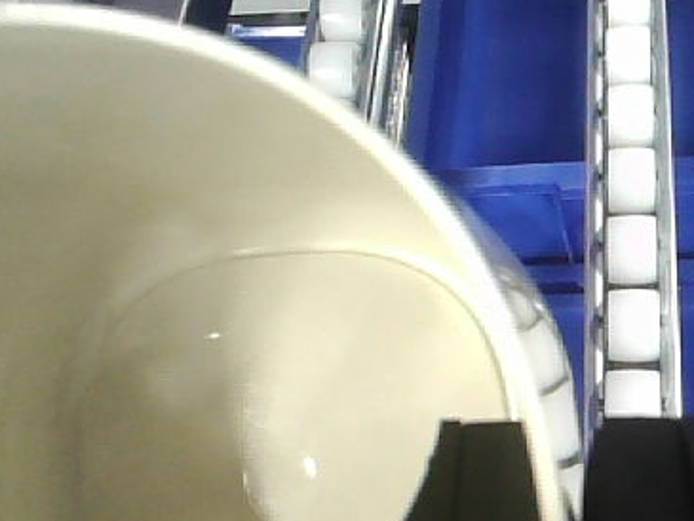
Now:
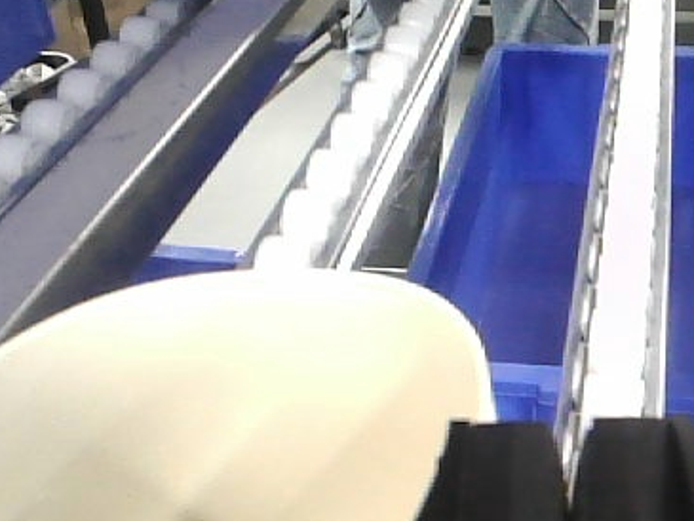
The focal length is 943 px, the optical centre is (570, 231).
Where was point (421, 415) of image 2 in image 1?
hidden
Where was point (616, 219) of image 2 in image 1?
[620, 101]
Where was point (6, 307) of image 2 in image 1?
hidden
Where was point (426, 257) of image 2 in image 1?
[429, 46]
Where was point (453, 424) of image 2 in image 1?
on the gripper
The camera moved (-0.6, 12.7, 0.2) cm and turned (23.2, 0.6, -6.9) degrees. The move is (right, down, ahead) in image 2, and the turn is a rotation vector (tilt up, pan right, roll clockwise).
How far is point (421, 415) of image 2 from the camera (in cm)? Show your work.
Same point in image 1: hidden, so can't triangulate
Depth ~ 25.5 cm
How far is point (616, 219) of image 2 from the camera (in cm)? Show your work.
Same point in image 1: (620, 101)
Lens distortion: small
With the camera's turn undone = (620, 101) rotated by (-23.2, -0.6, 6.9) degrees = (603, 496)
Parallax in y = 496 - 219 = 277 px
Pixels from centre = 496 - 231 = 265 px
Depth = (focal length * move down - pixels from centre * move ahead) / parallax = (943 * 12.7 - 265 * 0.2) / 277 = (11976.1 - 53) / 277 = 11923.1 / 277 = 43.0 cm
